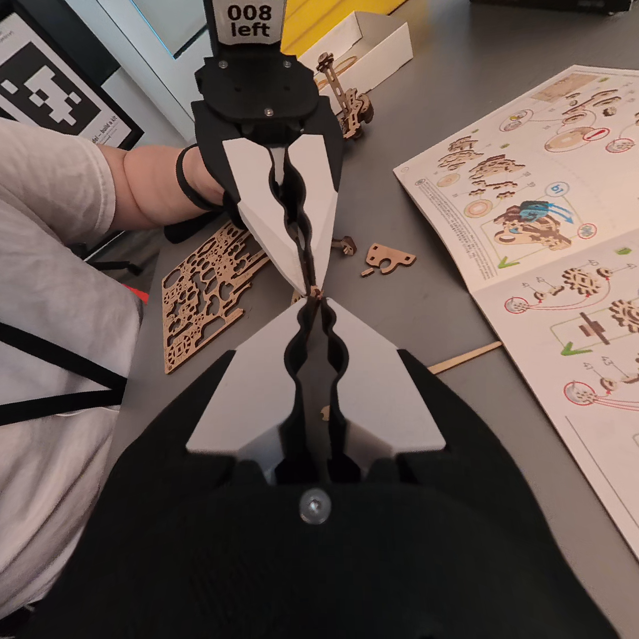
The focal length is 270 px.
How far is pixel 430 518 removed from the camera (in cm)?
4.9

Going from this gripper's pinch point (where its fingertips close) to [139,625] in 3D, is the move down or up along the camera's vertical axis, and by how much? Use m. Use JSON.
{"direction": "down", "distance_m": 0.056}

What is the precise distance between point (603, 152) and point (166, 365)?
1.154 ft

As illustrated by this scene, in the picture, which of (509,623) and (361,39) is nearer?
(509,623)

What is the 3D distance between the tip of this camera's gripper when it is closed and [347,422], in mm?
93

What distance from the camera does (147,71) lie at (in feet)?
6.656

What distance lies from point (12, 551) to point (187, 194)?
0.334 m

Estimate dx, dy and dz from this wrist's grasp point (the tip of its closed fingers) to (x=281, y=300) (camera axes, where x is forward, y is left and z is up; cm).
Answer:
(8.1, 3.1, 0.3)

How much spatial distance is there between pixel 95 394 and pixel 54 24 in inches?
57.67

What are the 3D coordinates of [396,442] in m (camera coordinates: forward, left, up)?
(0.065, -0.019, -0.030)

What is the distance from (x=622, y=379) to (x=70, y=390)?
38.8 centimetres

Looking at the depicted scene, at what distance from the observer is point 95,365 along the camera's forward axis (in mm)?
269

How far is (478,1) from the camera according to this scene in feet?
1.009

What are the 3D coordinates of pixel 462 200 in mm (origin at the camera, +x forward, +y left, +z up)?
(174, -93, 78)

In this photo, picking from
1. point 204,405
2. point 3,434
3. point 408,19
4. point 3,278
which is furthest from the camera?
point 408,19

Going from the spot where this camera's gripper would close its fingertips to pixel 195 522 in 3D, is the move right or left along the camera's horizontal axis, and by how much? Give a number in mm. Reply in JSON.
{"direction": "left", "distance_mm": 21}

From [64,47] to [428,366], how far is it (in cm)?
160.5

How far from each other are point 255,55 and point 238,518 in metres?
0.242

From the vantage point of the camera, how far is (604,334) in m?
0.119

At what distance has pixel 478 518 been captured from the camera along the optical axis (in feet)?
0.160

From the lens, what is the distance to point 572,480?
10.4 cm

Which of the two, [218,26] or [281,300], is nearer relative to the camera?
[218,26]

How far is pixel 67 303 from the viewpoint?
0.276 meters

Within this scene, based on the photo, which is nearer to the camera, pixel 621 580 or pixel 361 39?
pixel 621 580

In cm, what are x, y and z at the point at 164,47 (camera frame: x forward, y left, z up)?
(200.7, 116.2, 203.4)

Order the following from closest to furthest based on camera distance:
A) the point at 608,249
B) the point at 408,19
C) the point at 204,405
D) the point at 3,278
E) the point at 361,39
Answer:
1. the point at 204,405
2. the point at 608,249
3. the point at 3,278
4. the point at 408,19
5. the point at 361,39

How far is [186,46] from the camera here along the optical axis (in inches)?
80.57
